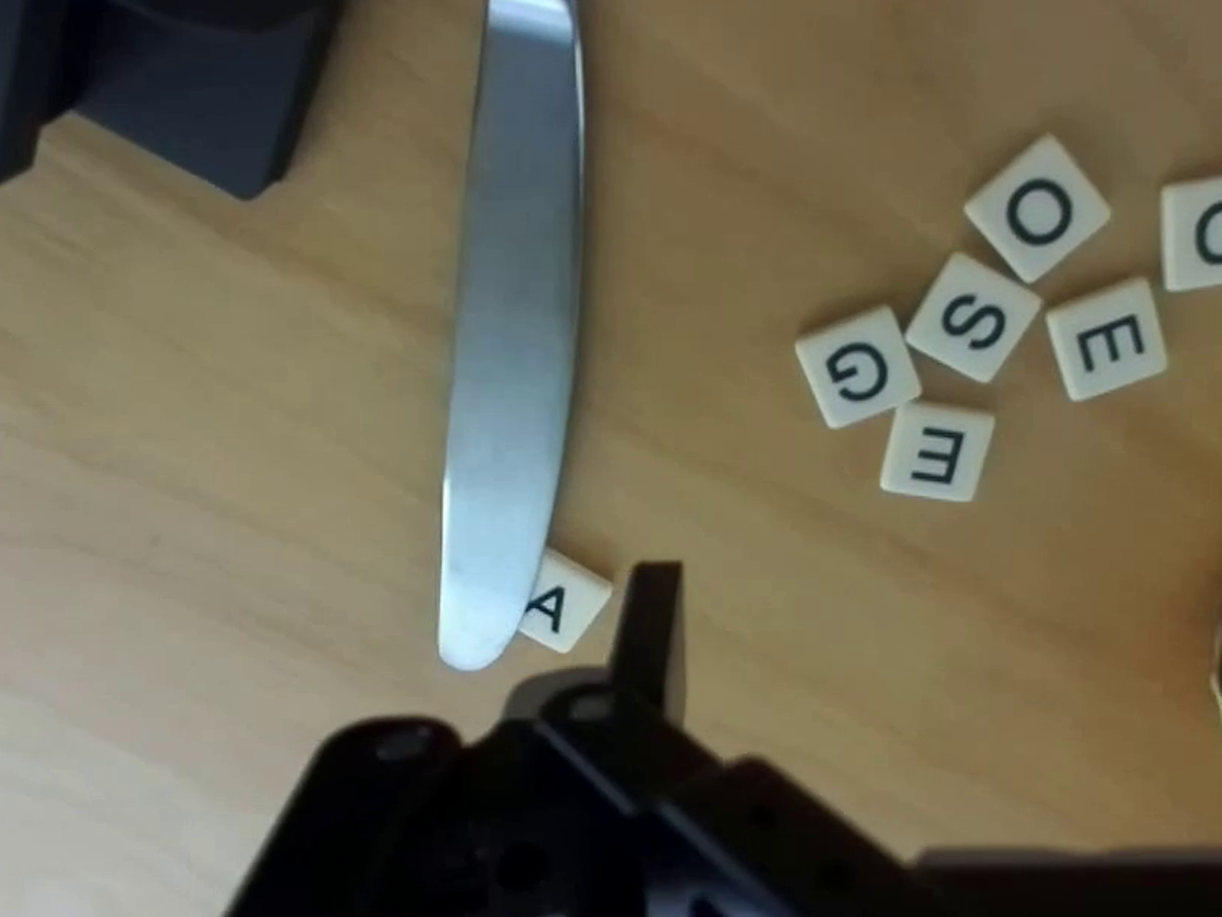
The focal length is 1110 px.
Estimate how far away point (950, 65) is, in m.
0.18
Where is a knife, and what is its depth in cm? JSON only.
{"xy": [514, 336], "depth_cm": 19.9}
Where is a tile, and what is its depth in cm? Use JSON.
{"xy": [1039, 211], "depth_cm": 19.0}
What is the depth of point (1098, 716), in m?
0.24
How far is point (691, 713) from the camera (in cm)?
24.3
